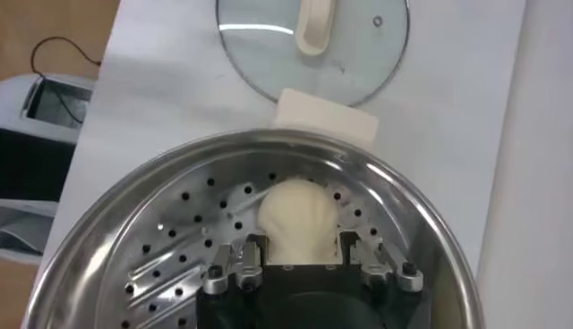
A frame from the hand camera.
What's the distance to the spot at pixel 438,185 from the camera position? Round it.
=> 44 cm.
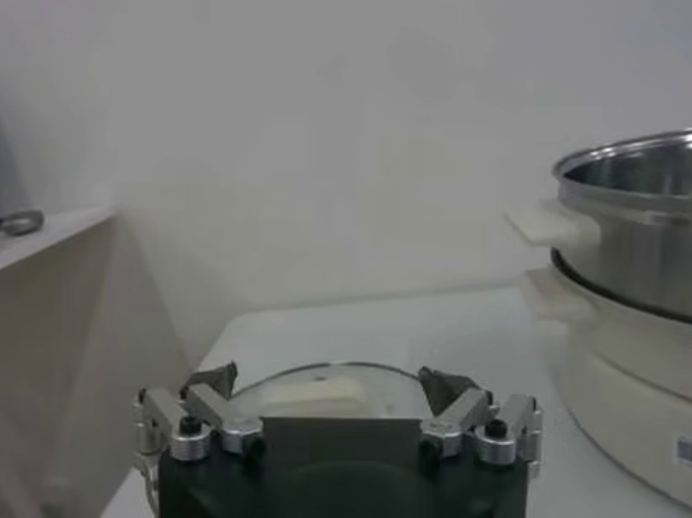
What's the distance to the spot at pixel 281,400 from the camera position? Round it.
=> 40 cm.
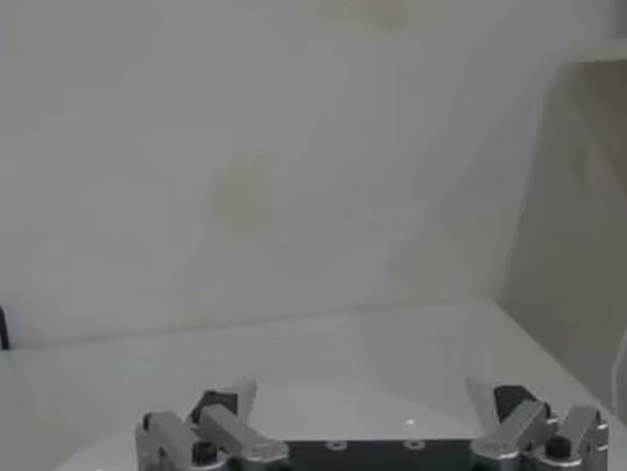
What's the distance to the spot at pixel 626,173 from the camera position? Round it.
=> 58 cm.
